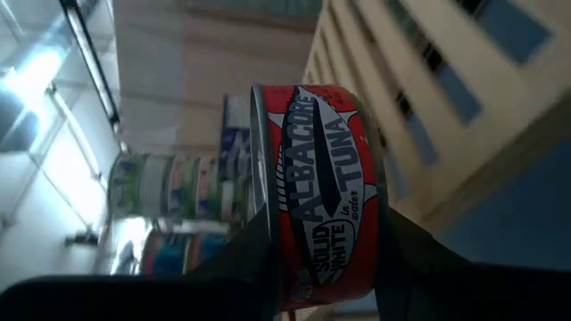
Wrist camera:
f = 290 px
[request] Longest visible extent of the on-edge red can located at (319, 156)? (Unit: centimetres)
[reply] 6.8 cm
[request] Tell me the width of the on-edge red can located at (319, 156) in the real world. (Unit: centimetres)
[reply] 3.1 cm
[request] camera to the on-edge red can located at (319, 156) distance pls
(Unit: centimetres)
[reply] 8.2 cm
